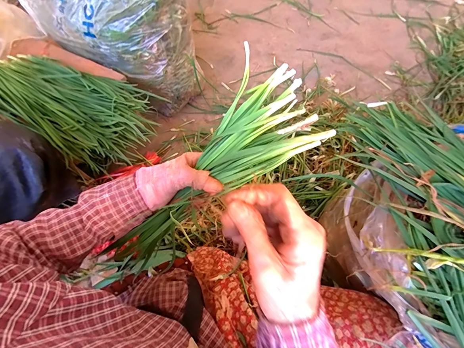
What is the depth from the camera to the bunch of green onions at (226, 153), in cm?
36.1
